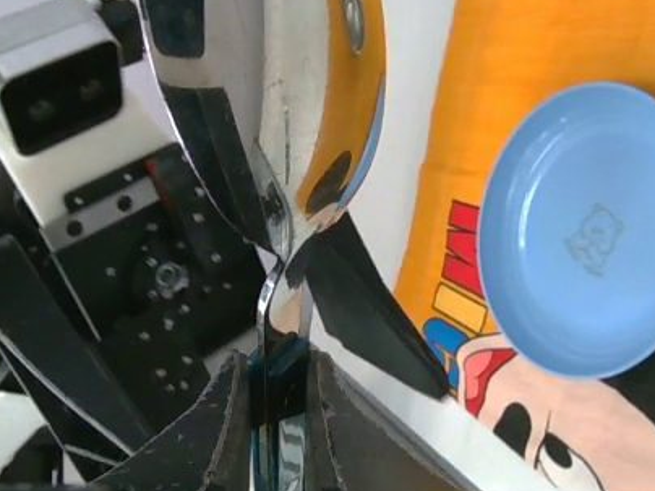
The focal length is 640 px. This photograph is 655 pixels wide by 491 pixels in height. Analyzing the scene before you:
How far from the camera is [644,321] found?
15.83 inches

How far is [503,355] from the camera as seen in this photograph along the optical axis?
20.89 inches

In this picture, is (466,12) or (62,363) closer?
(62,363)

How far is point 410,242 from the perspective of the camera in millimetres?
667

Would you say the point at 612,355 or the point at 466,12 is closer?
the point at 612,355

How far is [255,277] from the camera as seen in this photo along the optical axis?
25.3cm

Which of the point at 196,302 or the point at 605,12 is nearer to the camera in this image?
the point at 196,302

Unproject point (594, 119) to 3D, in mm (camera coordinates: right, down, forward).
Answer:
(182, -86, 444)

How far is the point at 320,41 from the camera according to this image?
4.32 inches

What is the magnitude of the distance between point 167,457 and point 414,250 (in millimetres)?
592

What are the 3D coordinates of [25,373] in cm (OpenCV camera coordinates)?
(-9.9, 4.2, 20.1)

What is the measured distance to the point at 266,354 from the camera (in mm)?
138

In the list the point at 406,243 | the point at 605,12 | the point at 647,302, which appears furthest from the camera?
the point at 406,243

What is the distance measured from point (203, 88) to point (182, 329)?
14.3 cm

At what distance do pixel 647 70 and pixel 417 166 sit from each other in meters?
0.275

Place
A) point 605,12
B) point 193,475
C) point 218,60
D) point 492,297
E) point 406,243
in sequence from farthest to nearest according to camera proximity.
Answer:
point 406,243 > point 492,297 > point 605,12 > point 218,60 > point 193,475

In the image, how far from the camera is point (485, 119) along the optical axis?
1.862 feet

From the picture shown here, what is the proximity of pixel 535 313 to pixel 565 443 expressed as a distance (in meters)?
0.096

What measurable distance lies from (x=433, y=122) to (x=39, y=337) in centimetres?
51.4

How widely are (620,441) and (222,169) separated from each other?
39.3cm

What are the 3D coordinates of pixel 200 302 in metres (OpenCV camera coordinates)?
(-0.049, 0.022, 0.243)

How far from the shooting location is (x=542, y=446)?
481 millimetres

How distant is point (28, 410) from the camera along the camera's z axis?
14.61 inches
